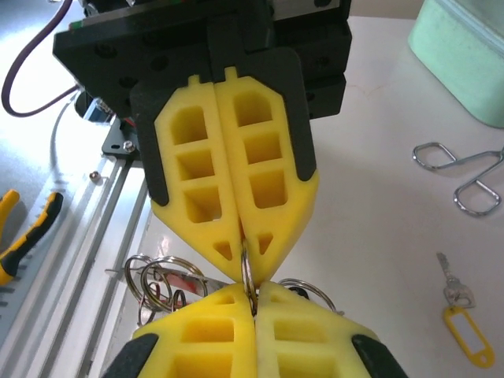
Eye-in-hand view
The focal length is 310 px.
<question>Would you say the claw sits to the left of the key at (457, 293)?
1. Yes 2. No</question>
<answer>1.</answer>
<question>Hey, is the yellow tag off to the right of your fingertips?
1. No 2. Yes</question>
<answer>2.</answer>
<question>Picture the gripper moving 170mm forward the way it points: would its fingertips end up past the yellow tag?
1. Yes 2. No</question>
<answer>1.</answer>
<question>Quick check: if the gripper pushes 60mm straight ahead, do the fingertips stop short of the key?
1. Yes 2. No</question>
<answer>1.</answer>
